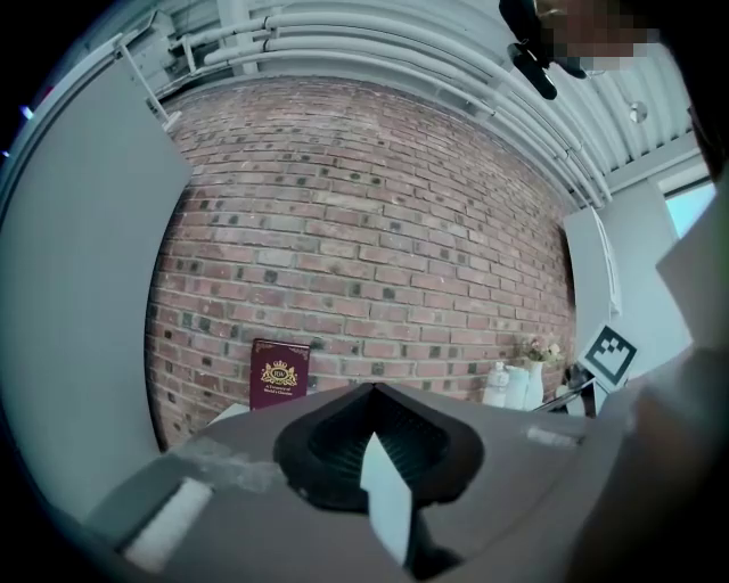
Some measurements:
Less than 30 cm from the camera: is that where the surface at (238, 383) is? Return a boolean.
false

camera to the surface at (228, 273) distance pls
Measure in cm. Just the number.
44

What's the camera's distance to the surface at (453, 294), in cm? Just the number.
57

What's the distance from my viewpoint to the surface at (247, 319), in cm? Just the number.
43

How far off is the surface at (224, 207) from whoever took this picture, in cm? Just the number.
45

What distance is the surface at (366, 232) from the camera at, in cm? Just the number.
53

At what distance from the camera does the surface at (255, 206) appear, in cm? Just the number.
47

